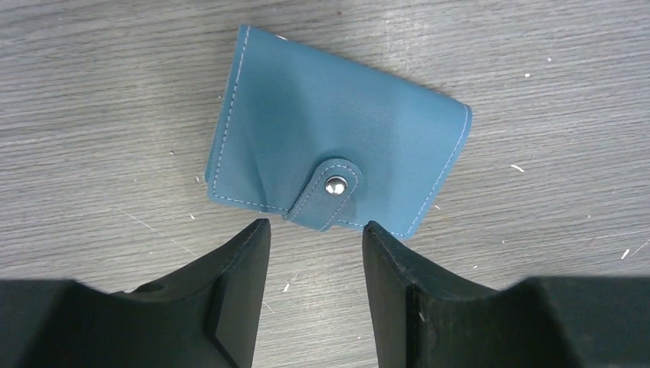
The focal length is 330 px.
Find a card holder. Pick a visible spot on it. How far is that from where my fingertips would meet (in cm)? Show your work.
Where the fingertips would meet: at (314, 228), depth ≈ 14.9 cm
Card holder: at (339, 141), depth ≈ 14.0 cm
Ahead = object depth - fingertip depth = 14.0 - 14.9 = -0.9 cm
Right of the fingertips ≈ 1.1 cm
Down from the fingertips ≈ -3.8 cm
Total distance = √(ahead² + right² + down²) = √((-0.9)² + 1.1² + (-3.8)²) = 4.1 cm
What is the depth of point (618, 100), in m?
0.173
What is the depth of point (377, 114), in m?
0.137
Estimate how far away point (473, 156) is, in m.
0.177
